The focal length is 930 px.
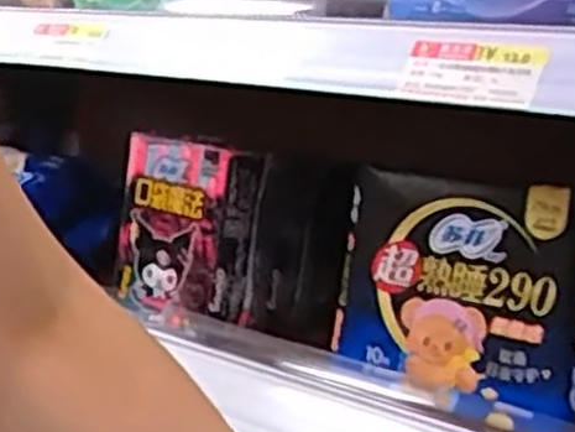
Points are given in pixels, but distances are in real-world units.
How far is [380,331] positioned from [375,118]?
16.3 cm

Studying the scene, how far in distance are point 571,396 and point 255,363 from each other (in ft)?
0.516

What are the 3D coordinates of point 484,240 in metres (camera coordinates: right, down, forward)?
(0.092, 0.011, 0.436)

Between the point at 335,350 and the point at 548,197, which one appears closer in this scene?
the point at 548,197

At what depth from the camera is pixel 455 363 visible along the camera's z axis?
445mm

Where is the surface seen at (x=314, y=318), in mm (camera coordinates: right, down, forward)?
(18, 65, 604)

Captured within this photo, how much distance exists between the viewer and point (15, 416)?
0.329 meters

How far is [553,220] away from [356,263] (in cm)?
10.4

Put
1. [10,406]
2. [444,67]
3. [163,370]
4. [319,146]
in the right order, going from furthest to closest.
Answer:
[319,146] → [444,67] → [163,370] → [10,406]

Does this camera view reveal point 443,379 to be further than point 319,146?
No

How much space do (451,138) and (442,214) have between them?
95 mm

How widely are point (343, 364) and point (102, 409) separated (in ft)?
0.528

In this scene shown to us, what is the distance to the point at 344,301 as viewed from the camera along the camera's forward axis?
0.481 m

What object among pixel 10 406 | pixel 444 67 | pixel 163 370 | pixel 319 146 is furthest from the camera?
pixel 319 146

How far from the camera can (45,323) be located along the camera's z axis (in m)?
0.332

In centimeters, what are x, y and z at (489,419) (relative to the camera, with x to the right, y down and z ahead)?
(9.3, 9.3, 43.7)

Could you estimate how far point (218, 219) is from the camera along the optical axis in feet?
1.668

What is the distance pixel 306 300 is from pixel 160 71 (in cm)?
17.4

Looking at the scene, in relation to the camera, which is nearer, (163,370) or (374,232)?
(163,370)

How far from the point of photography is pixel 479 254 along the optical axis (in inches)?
17.25

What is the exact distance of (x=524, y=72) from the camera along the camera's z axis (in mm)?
382

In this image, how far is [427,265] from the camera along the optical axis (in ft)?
1.483

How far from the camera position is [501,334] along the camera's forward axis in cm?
43.2
